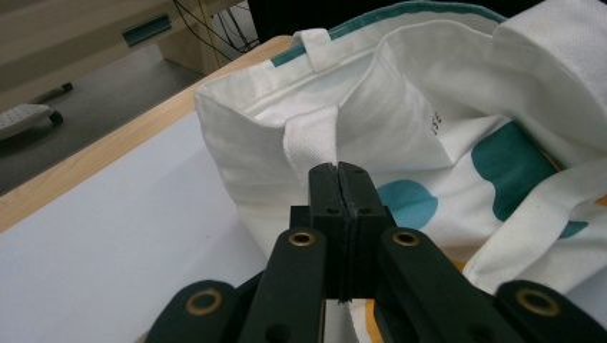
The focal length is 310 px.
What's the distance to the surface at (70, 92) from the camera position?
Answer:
1761mm
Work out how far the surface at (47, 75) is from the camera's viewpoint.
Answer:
1127mm
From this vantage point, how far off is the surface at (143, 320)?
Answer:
233mm
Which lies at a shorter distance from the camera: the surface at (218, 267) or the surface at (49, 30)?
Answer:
The surface at (218, 267)
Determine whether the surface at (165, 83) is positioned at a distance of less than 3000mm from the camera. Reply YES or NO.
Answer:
YES
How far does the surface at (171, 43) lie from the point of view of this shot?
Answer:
1749mm
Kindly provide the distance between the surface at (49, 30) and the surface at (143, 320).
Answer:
1292mm
